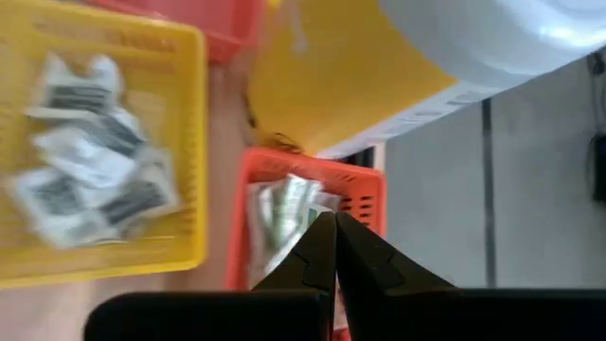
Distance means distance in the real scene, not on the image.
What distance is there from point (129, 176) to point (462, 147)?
165.4 centimetres

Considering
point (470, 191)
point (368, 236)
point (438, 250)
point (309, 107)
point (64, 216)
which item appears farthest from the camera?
point (470, 191)

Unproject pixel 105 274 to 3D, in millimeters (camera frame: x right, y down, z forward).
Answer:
(-111, 57, 166)

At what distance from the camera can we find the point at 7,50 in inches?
6.72

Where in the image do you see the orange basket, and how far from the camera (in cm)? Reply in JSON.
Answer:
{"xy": [365, 193], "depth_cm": 25.3}

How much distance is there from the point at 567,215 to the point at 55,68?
2.400 meters

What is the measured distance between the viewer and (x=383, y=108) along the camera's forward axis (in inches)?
5.18

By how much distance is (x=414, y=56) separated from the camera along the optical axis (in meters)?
0.102

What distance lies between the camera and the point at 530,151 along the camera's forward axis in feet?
5.870

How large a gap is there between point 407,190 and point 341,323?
1239 mm

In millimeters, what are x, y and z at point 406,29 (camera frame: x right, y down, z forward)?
(31, -44, 96)

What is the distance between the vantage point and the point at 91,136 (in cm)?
19.3

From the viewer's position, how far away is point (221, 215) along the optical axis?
0.241 meters

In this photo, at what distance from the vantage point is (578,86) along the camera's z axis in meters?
2.108

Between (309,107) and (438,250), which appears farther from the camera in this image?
(438,250)

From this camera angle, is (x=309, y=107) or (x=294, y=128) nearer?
(x=309, y=107)

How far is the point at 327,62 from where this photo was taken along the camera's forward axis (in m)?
0.129

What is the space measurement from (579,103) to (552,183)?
0.710 metres
